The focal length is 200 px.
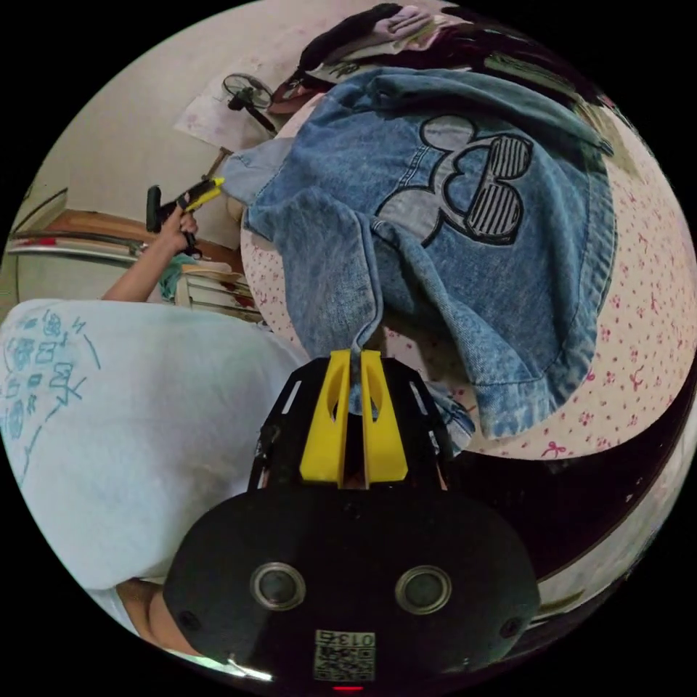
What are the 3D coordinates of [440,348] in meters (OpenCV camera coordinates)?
(0.102, -0.007, 0.217)

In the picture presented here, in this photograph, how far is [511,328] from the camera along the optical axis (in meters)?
0.173

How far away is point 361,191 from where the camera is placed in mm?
270

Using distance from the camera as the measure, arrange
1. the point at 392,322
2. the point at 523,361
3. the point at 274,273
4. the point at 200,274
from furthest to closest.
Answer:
1. the point at 200,274
2. the point at 274,273
3. the point at 392,322
4. the point at 523,361

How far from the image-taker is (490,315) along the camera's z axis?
186 mm

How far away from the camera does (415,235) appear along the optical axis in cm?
22.6

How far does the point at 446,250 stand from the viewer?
20.8 centimetres

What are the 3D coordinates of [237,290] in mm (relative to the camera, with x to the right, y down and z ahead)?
(-585, -328, 927)

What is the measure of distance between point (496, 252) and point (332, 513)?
269 millimetres

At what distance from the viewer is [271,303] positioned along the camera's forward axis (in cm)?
38.6

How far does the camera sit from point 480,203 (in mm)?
182

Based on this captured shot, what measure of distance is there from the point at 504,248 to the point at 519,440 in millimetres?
217

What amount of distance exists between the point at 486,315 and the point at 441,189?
0.606 feet

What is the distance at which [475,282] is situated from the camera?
0.634 ft

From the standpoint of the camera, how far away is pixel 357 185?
27.5 centimetres

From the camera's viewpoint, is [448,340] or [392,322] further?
[392,322]

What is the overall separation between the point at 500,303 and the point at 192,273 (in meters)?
1.092

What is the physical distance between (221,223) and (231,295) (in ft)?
4.133

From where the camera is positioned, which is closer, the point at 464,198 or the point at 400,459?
the point at 400,459

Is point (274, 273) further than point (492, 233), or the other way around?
point (274, 273)

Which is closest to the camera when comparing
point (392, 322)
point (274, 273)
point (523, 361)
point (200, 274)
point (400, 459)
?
point (400, 459)

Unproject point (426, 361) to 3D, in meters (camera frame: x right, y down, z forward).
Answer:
(0.089, 0.008, 0.226)

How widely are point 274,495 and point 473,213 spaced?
0.309 m
